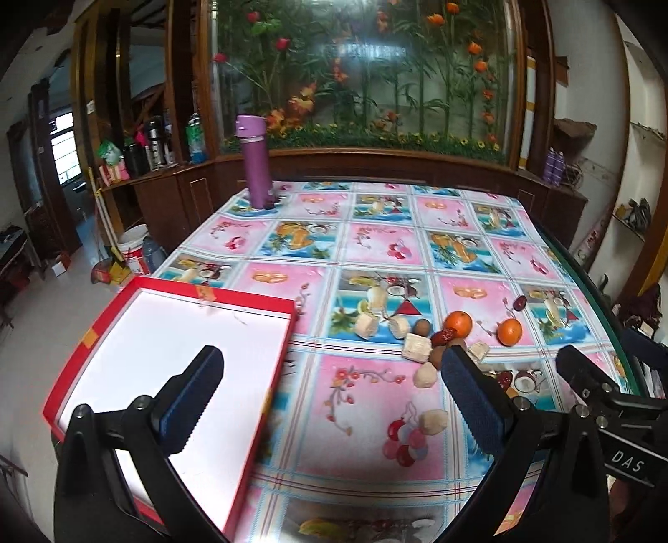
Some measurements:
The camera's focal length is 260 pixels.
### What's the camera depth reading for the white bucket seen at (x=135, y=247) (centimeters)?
About 141.9 cm.

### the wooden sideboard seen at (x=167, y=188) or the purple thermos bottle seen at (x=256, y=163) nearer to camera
The purple thermos bottle.

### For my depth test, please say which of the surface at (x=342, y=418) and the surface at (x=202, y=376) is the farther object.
The surface at (x=342, y=418).

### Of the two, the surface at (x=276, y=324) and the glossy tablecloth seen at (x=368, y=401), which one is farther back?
The surface at (x=276, y=324).

